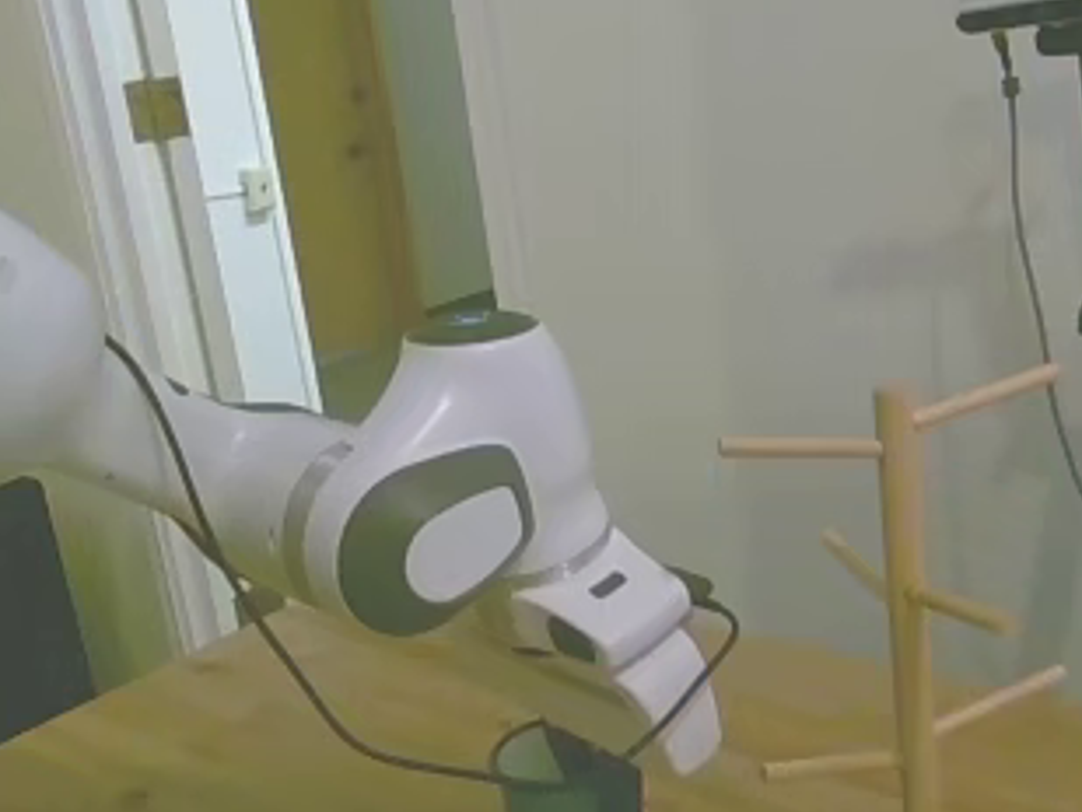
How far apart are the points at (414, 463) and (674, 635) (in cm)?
17.4
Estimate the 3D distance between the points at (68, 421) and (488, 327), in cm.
22.0
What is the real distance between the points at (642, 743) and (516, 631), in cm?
9.0
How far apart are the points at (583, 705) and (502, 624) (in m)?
0.070
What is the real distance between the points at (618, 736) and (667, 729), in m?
0.052
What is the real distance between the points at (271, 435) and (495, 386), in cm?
12.6
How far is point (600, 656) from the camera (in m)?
0.699
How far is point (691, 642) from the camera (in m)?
0.725
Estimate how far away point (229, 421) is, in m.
0.712
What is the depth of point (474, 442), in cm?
67.2
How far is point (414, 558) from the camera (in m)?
0.640
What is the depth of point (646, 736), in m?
0.730
